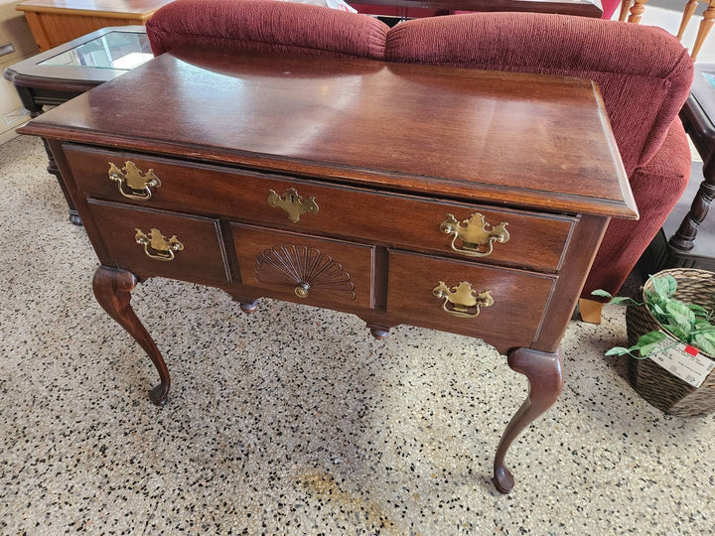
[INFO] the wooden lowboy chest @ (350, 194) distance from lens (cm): 91.6
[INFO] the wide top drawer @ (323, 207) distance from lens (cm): 94.6
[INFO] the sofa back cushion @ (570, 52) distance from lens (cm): 116.2
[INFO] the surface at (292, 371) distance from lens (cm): 155.2
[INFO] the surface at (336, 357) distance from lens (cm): 159.6
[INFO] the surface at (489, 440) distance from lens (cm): 139.0
